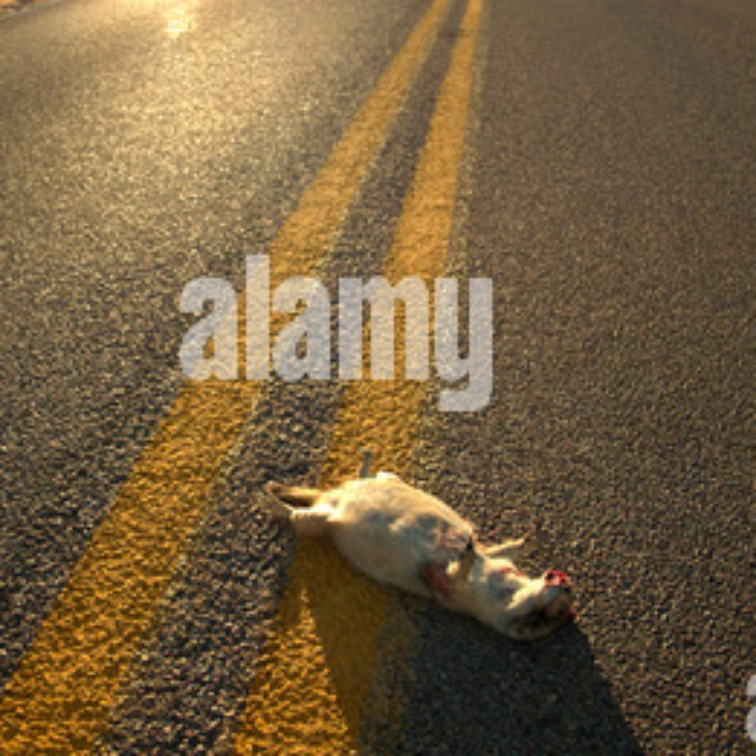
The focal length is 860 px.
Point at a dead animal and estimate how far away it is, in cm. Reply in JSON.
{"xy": [424, 551], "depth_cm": 85.6}
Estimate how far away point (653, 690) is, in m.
0.793
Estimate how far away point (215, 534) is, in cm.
90.4
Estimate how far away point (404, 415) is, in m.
1.094
